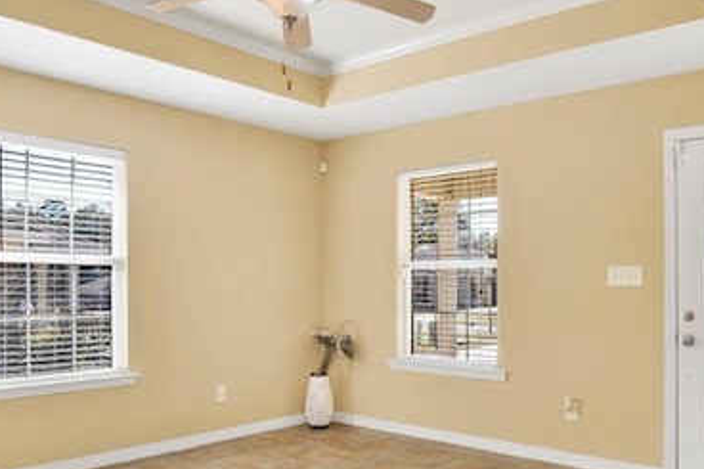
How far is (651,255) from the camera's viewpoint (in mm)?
4068

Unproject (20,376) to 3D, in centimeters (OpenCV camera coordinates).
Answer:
(-207, 89, 414)

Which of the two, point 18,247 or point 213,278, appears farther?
point 213,278

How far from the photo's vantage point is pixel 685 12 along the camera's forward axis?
10.9ft

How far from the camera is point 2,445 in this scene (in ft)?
13.0

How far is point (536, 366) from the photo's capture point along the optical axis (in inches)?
179

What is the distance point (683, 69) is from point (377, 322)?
9.57ft

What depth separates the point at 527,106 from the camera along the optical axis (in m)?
4.76

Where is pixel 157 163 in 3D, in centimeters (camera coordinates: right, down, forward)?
(-139, -50, 489)

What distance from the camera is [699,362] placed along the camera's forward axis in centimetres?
382

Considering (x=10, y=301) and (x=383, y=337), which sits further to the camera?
(x=383, y=337)

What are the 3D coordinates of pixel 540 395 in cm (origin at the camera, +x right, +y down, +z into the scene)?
(132, 113, 450)

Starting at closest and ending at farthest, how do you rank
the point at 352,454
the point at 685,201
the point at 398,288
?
the point at 685,201
the point at 352,454
the point at 398,288

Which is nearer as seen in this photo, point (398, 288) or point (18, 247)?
point (18, 247)

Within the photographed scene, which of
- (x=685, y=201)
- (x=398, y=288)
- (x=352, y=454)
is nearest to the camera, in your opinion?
(x=685, y=201)

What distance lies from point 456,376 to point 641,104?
2301 millimetres

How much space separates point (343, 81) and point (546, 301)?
84.4 inches

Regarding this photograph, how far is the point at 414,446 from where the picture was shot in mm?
4860

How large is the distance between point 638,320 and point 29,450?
12.8 ft

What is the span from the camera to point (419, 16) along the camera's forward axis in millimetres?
3104

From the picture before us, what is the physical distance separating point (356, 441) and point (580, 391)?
69.5 inches

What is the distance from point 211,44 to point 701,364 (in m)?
3.57

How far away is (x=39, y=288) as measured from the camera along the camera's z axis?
4.27 m
